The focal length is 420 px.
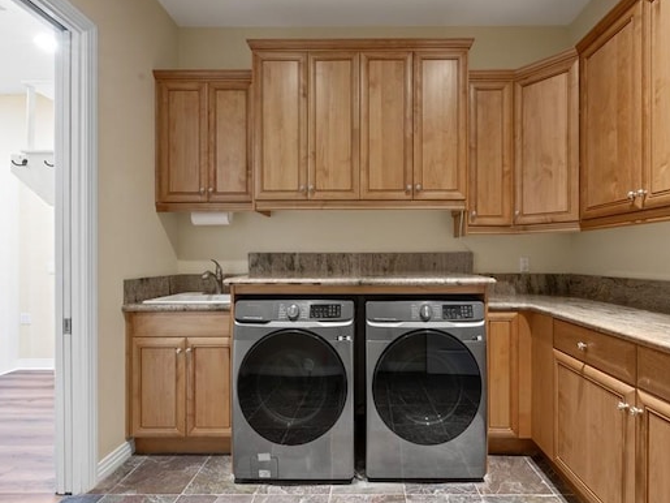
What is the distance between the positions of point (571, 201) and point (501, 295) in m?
0.83

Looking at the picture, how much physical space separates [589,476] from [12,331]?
513 cm

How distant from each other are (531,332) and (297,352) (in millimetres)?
1337

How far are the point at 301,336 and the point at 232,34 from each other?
2358 millimetres

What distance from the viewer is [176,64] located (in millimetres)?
3199

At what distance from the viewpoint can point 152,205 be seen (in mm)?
2884

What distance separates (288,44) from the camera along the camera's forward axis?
8.54ft

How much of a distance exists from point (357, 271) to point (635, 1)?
7.04 ft

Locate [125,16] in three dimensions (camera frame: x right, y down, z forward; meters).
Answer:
(-1.21, -1.37, 2.53)

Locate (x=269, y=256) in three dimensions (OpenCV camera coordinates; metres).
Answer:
(-0.47, 0.03, 3.15)

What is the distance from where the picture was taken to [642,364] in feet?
4.61

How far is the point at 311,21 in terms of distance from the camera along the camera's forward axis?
3.04m

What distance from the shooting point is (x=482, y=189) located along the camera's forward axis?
2743 millimetres

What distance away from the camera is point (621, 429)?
4.98 ft

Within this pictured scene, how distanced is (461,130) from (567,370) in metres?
1.51

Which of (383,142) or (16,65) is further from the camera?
(16,65)

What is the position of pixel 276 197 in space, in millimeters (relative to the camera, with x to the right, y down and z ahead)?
(-363, -341, 2671)

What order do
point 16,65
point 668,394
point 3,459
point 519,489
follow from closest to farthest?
point 668,394 < point 519,489 < point 3,459 < point 16,65

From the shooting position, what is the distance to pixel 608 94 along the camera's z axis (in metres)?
2.05

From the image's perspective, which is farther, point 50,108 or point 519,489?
point 50,108

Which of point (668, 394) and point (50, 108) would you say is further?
point (50, 108)

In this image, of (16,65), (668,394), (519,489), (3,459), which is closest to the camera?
(668,394)

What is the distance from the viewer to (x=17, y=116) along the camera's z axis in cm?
452
